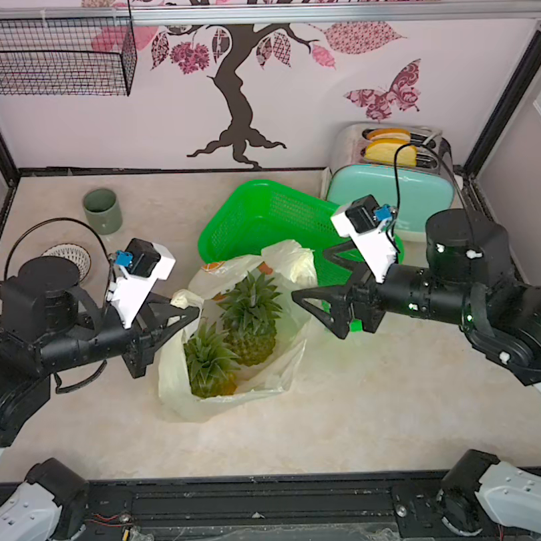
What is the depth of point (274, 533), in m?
0.739
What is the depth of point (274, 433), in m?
0.828
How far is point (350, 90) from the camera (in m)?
1.106
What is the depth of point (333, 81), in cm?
109.1
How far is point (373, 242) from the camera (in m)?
0.522
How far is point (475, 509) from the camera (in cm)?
64.6
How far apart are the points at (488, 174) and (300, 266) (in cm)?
88.2
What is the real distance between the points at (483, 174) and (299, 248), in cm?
86.6
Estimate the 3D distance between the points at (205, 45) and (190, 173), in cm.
33.6
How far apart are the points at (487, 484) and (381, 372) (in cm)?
28.0
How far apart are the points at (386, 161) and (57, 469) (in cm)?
81.2
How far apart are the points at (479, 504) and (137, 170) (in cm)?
101.1
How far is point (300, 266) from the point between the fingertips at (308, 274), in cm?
4.1
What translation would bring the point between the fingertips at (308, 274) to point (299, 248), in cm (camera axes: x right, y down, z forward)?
-1.4, -3.6, -1.5
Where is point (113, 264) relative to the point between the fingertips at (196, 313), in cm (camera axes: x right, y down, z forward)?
-8.1, -7.1, -10.4
